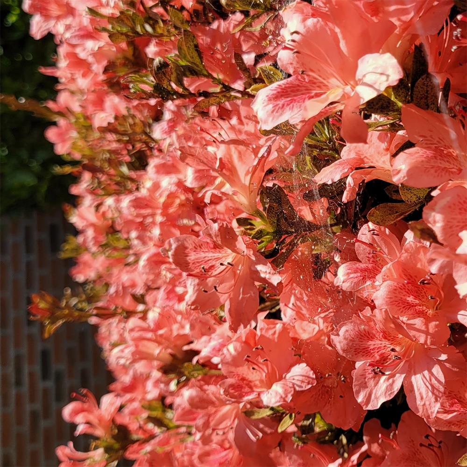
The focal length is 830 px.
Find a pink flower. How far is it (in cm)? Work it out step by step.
Position in the image: (222, 271)
Endpoints: (180, 236), (258, 303)
Apparent size = √((258 - 180)² + (303 - 236)²) = 103 px
Real size ≈ 4.9 cm
Distance = focal length × real size / apparent size = 830 × 4.9 / 103 = 39.5 cm
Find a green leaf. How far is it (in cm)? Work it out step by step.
Position in the image: (418, 66)
Endpoints: (411, 98), (421, 45)
Apparent size = √((421 - 411)² + (98 - 45)²) = 54 px
Real size ≈ 2.1 cm
Distance = focal length × real size / apparent size = 830 × 2.1 / 54 = 32.3 cm
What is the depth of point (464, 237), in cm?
29.6
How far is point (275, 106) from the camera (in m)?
0.33
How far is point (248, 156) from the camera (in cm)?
39.4
